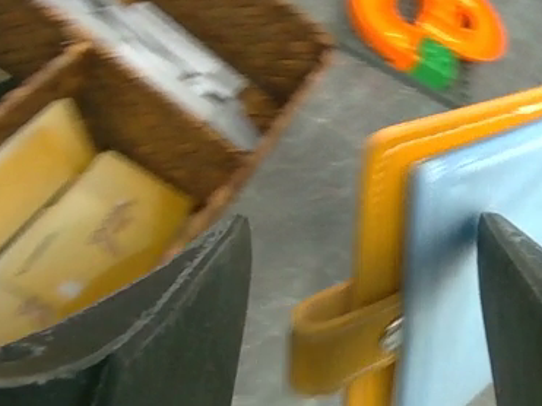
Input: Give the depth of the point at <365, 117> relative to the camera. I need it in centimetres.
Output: About 45.9 centimetres
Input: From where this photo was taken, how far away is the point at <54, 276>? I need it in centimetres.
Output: About 31.2 centimetres
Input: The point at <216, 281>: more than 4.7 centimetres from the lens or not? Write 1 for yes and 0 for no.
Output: 1
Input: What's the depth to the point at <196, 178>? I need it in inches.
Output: About 13.4 inches
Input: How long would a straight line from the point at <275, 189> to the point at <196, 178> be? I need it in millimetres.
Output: About 74 millimetres
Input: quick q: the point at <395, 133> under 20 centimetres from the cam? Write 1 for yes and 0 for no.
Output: 1
